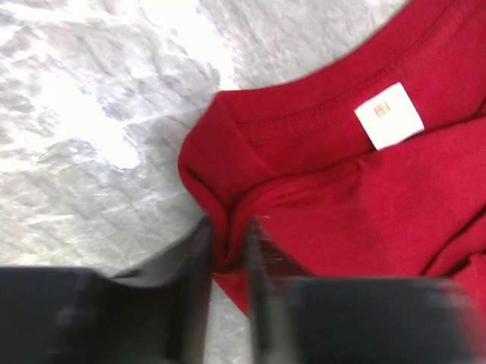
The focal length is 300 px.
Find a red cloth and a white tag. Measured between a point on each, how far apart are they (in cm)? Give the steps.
Red cloth: at (282, 155), depth ≈ 14.4 cm
White tag: at (389, 117), depth ≈ 14.7 cm
Gap across the image ≈ 5.7 cm
Depth gap = 14.7 - 14.4 = 0.3 cm
Total distance = √(gap across the image² + depth gap²) = √(5.7² + 0.3²) = 5.7 cm
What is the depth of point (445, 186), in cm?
16.3
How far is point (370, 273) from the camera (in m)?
0.17
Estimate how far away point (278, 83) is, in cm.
13.8
